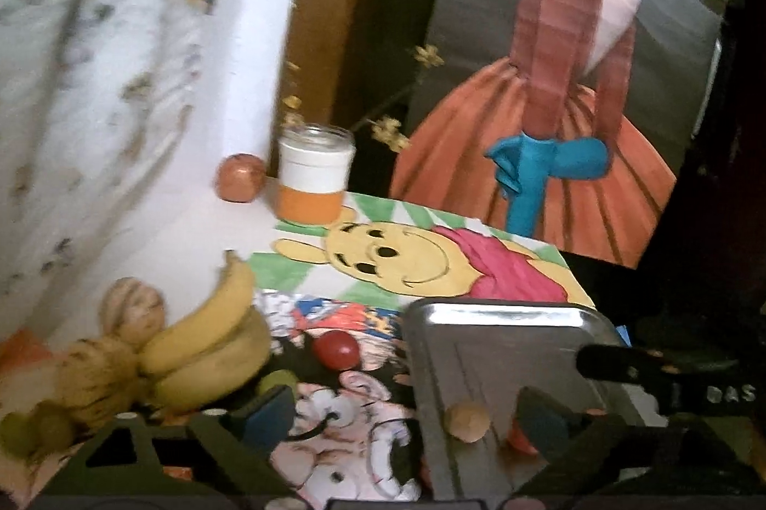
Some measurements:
**In the camera image, which way does the gripper travel when it goes straight from the small tan fruit located at 467,422 over to the apple: left or right?
a: left
b: right**
a

**If the gripper traveled in a straight line from the camera to each object, which trip would be shorter, the small tan fruit located at 467,422 or the apple?
a: the apple
b: the small tan fruit**
b

**Would a gripper moving from the apple to the small tan fruit located at 467,422 need to go rightward in the frame?
a: yes
b: no**
a

**First claim: the apple is not nearer the camera than the small tan fruit located at 467,422. Second claim: the small tan fruit located at 467,422 is not nearer the camera than the apple. Which is mistaken, the second claim or the first claim?
a: the first claim
b: the second claim**
b

**If the camera focused exactly on the red fruit located at 337,349, would the orange-and-white jar be blurred because it lies in front of the focus or behind the focus?
a: behind the focus
b: in front of the focus**
a

**Would someone be mistaken to describe the apple as smaller than the red fruit located at 337,349?
a: yes
b: no**
a

